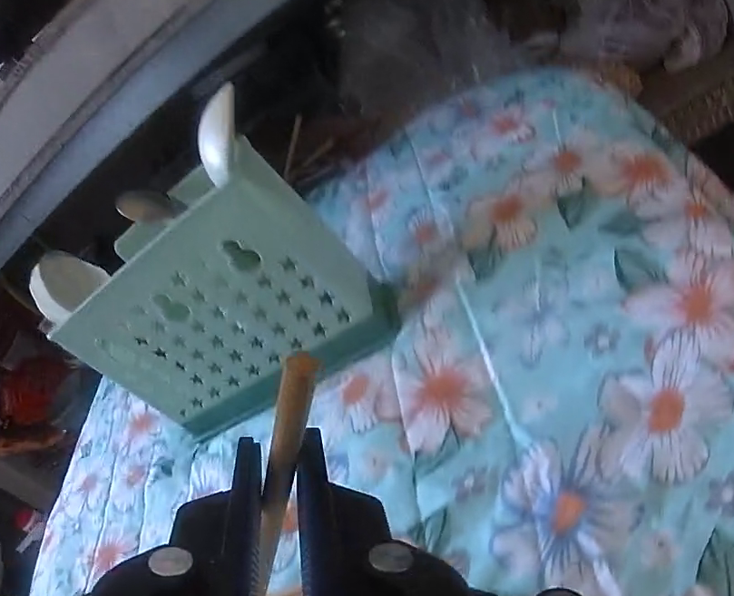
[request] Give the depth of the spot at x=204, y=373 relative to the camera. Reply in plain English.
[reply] Along the camera's viewing axis, the spot at x=204, y=373 is 14.0 in out.
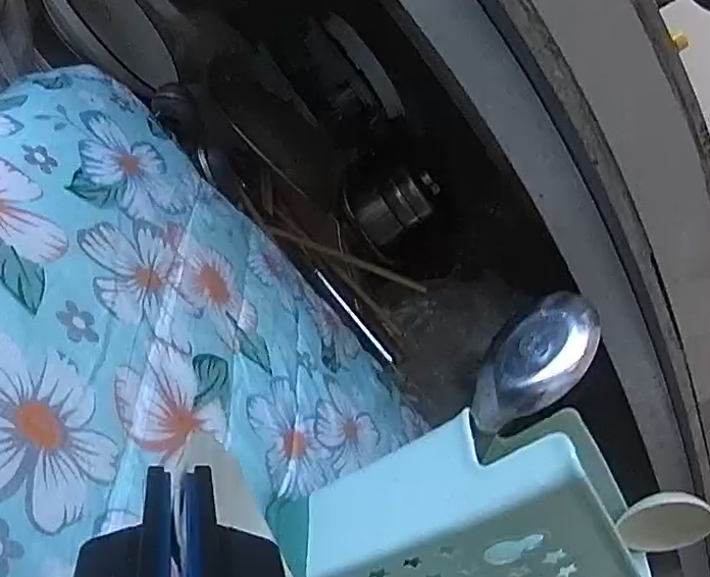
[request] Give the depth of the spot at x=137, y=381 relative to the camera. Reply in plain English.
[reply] Along the camera's viewing axis, the spot at x=137, y=381 is 9.0 in out.
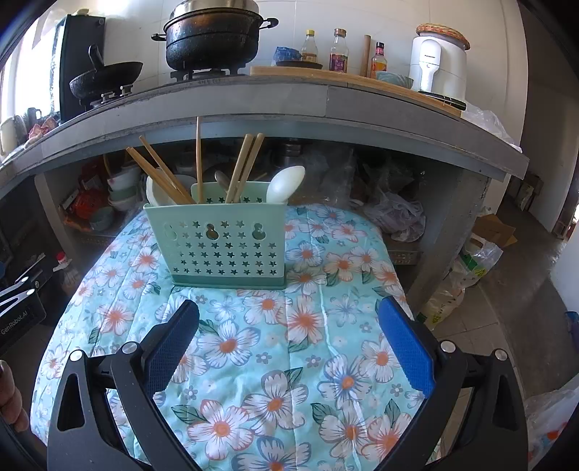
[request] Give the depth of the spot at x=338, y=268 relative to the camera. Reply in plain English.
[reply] Along the camera's viewing axis, the spot at x=338, y=268 is 13.5 in out.
